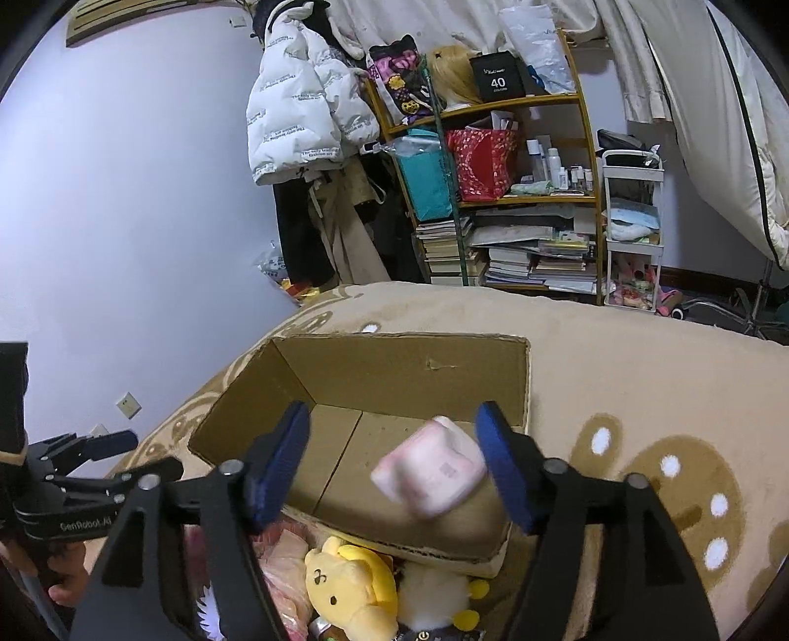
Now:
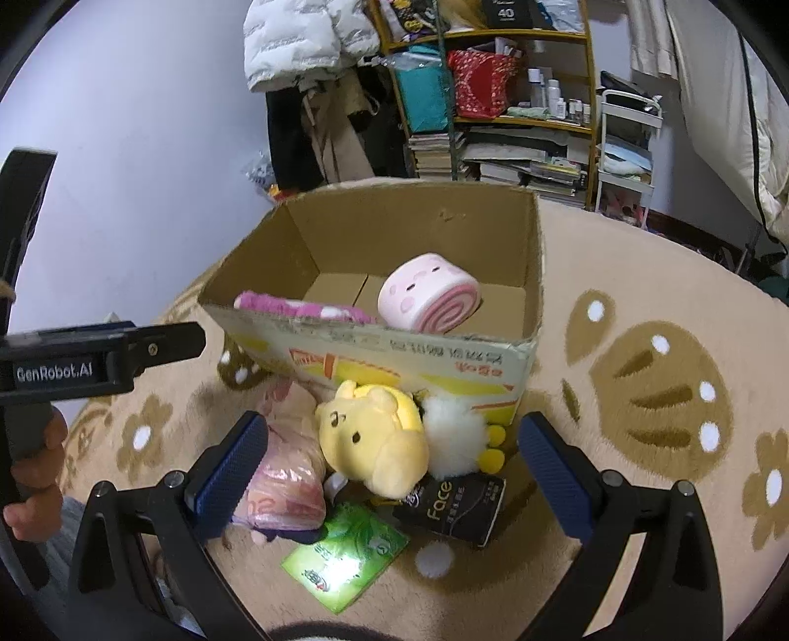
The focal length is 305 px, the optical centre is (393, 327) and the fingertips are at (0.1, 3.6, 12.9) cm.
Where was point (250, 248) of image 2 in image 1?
[238, 391]
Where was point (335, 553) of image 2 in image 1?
out of view
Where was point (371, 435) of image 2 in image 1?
[346, 602]
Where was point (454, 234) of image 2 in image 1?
[446, 380]
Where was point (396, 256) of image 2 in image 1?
[388, 398]
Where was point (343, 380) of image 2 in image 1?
[331, 535]
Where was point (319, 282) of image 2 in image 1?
[315, 414]
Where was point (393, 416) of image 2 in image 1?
[367, 587]
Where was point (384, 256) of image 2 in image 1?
[377, 397]
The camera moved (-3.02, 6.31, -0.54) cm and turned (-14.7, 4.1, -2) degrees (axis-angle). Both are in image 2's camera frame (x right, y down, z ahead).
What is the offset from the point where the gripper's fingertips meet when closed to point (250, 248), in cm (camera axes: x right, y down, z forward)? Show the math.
In image 1: (238, 391)
Lens distortion: too large to triangulate
Estimated depth ≈ 25.4 cm
Right of the camera ≈ -13.2 cm
Down from the camera ≈ -7.3 cm
From the fingertips = (right, down, depth) − fingertips = (-13.2, -7.3, 25.4) − (0.1, 3.6, 12.9) = (-13.3, -10.9, 12.5) cm
Between the fingers? no
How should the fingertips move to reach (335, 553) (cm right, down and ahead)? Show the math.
In image 1: out of view, so can't triangulate
Estimated depth ≈ 14.9 cm
Right of the camera ≈ -3.6 cm
Down from the camera ≈ 14.1 cm
From the fingertips = (right, down, depth) − fingertips = (-3.6, 14.1, 14.9) − (0.1, 3.6, 12.9) = (-3.7, 10.5, 2.0) cm
Between the fingers? no
